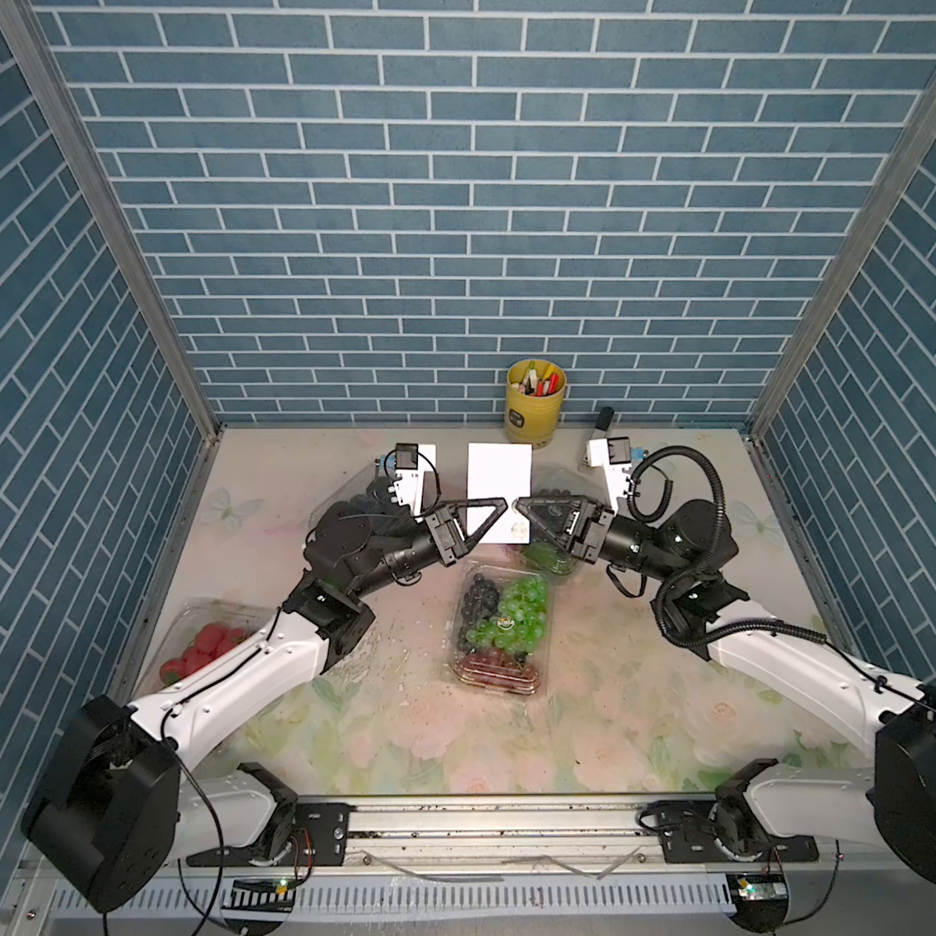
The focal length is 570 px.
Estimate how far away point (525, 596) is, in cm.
90.3
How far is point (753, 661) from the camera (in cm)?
56.0
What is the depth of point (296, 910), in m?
0.70
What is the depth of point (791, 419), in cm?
116.6
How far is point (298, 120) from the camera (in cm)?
81.9
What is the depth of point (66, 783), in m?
0.42
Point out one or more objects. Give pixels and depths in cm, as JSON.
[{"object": "yellow pen cup", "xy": [534, 395], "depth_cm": 109.9}, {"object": "clear box of mixed grapes", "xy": [503, 615], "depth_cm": 87.3}]
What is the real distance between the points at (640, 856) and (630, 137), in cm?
98.1
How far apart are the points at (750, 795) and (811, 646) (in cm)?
22.7
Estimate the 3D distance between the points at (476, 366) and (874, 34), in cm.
74.4
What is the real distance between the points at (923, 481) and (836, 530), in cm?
21.9
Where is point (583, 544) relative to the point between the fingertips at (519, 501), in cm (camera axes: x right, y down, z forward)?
6.5, 4.5, -5.1
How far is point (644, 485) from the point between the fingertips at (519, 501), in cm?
14.8
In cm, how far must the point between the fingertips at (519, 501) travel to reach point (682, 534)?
18.9
